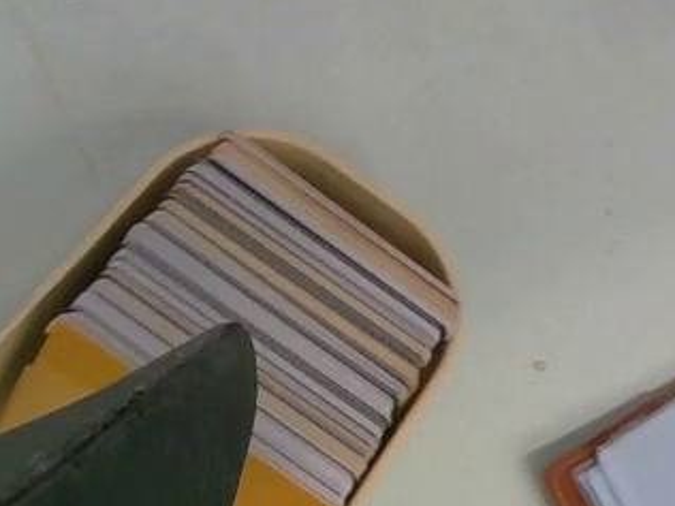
Seen from the camera, point column 503, row 169 lies at a depth of 348 mm.
Seen from the camera, point column 203, row 16 lies at a depth of 346 mm.
Seen from the camera, point column 35, row 1 lies at a depth of 336 mm.
Seen from the camera, point column 88, row 436 lies at a depth of 105 mm.
Seen from the camera, point column 52, row 193 lies at a depth of 313 mm.
Seen from the camera, point column 139, row 325 lies at a depth of 252 mm.
